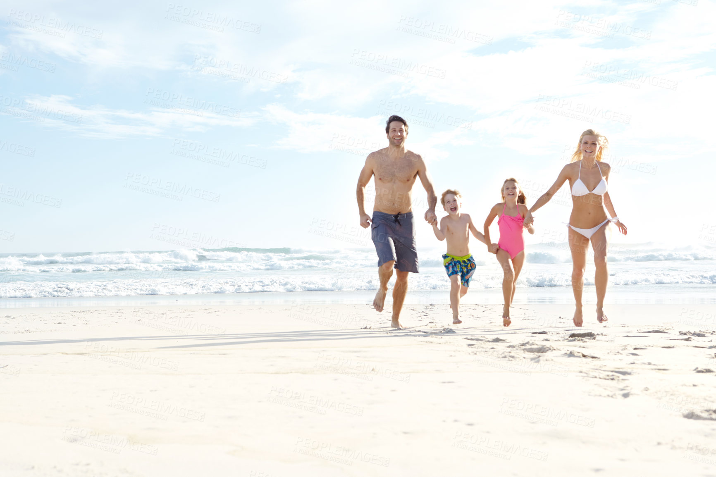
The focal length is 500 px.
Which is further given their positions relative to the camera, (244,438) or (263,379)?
(263,379)

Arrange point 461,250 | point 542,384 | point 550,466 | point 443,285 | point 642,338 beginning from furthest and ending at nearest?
point 443,285, point 461,250, point 642,338, point 542,384, point 550,466

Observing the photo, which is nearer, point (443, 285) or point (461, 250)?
point (461, 250)

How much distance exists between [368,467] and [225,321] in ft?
16.9

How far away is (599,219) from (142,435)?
5331mm

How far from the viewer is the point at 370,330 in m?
5.36

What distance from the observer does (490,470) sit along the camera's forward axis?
171 cm

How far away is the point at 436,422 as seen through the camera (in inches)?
84.6

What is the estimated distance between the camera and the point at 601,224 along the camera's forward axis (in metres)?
5.75

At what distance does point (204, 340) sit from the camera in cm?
469

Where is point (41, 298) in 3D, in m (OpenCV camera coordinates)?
(-7.42, 1.40, 11.81)

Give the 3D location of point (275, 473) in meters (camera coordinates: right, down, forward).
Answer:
(-0.28, 0.80, 1.71)

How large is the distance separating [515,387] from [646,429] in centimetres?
72

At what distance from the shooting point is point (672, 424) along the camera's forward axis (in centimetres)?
208

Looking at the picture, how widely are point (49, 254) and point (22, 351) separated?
3452 cm

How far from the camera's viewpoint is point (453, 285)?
5.92 m

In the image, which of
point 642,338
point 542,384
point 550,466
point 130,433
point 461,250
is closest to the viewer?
point 550,466

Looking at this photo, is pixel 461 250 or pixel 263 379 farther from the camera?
pixel 461 250

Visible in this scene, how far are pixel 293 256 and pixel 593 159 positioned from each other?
80.2 ft

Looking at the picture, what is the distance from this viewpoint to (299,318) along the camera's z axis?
22.3ft

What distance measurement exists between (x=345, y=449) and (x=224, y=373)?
1446 millimetres

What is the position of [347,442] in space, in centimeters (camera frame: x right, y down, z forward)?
(-4, 79, 195)

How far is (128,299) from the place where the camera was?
11141mm
